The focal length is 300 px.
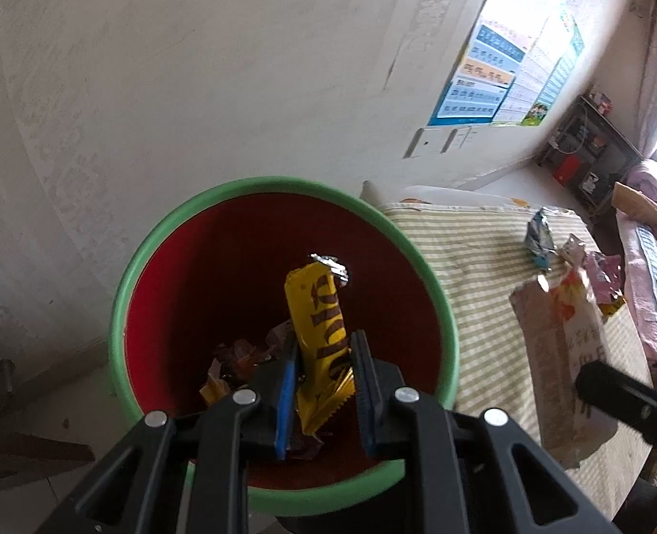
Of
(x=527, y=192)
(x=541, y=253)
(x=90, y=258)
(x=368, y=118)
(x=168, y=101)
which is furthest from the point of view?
(x=527, y=192)

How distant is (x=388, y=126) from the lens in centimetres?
52.1

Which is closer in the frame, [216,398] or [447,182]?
[216,398]

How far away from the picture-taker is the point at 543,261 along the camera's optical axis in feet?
0.988

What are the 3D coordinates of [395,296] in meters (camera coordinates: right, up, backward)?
(0.059, -0.026, -0.253)

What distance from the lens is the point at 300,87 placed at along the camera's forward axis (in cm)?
34.3

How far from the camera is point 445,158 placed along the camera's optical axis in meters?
0.805

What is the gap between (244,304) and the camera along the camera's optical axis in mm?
334

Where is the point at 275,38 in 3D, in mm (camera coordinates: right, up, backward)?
(-60, 260, -259)

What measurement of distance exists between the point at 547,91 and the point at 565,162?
123.0 centimetres

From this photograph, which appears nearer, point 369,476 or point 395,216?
point 369,476

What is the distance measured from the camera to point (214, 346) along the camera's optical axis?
1.076ft

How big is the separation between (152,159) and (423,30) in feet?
1.477

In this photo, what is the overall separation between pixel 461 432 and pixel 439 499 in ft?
0.097

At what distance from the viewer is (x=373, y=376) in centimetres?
8.7

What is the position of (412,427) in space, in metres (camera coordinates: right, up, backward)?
(0.022, -0.041, -0.066)

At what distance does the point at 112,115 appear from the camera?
0.214 meters

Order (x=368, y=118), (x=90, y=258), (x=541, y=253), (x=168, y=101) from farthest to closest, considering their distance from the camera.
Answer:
(x=368, y=118) > (x=90, y=258) > (x=541, y=253) > (x=168, y=101)

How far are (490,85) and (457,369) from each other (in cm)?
78.9

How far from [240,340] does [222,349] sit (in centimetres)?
2.5

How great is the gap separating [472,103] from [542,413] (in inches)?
30.84

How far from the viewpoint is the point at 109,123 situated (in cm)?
21.8
